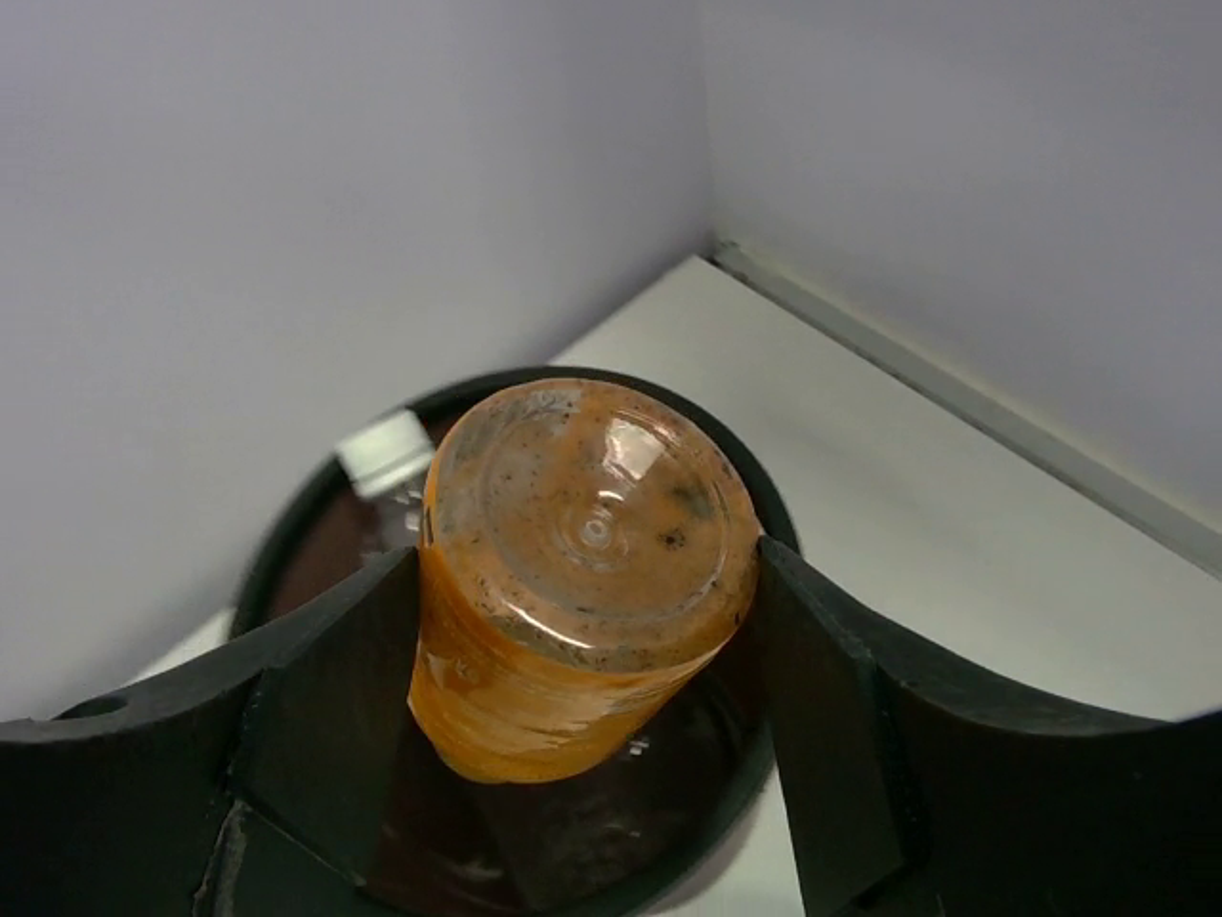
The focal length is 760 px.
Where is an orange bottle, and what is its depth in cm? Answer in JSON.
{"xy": [592, 530], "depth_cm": 13.3}
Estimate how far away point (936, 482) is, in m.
0.51
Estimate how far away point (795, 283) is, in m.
0.64
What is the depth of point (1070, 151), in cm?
39.8
